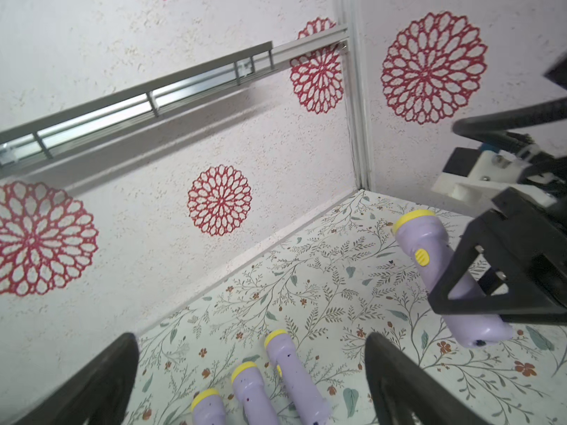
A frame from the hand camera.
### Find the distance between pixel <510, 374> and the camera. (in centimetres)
Around 32.1 centimetres.

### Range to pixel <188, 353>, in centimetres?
Around 43.6 centimetres.

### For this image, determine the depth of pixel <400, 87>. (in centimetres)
Around 62.1 centimetres.

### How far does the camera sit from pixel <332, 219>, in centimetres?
Around 67.7 centimetres.

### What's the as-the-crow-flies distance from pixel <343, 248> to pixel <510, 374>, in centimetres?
Around 29.9 centimetres.

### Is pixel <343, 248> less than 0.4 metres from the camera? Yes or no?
No.

